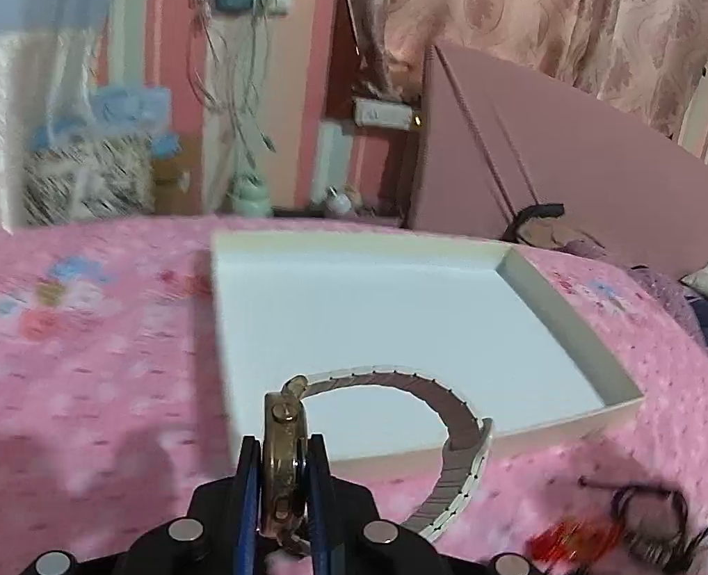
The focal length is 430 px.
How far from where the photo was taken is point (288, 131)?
102.1cm

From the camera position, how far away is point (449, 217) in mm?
1090

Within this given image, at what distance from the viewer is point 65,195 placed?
535mm

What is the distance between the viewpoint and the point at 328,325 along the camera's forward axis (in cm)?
33.8

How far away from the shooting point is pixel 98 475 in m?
0.185

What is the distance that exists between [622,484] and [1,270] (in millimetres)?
560

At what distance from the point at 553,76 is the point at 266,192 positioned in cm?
90.9

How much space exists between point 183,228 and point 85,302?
0.153 m

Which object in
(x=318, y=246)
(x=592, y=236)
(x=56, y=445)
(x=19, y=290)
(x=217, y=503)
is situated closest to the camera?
(x=217, y=503)

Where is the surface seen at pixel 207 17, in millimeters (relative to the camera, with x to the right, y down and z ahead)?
(-301, -644, 815)

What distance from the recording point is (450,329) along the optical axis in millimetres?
368

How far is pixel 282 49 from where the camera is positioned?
0.905 m

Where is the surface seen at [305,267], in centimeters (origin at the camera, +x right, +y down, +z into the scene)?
(-4.5, -1.9, 40.1)

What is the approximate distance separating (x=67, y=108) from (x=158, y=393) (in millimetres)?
883

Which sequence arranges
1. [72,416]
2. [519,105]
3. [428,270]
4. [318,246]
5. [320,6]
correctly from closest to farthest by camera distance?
[72,416] < [318,246] < [428,270] < [320,6] < [519,105]

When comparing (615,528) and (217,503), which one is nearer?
(217,503)

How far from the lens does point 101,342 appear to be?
26.7cm

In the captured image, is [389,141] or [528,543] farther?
[389,141]

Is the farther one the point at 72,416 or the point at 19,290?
the point at 19,290

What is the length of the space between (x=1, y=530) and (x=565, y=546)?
12.58 inches

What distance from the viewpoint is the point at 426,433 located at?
26.5 centimetres

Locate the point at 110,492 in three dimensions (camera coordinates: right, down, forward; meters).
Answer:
(-0.125, 0.106, 0.179)

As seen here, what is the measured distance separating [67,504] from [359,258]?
327mm
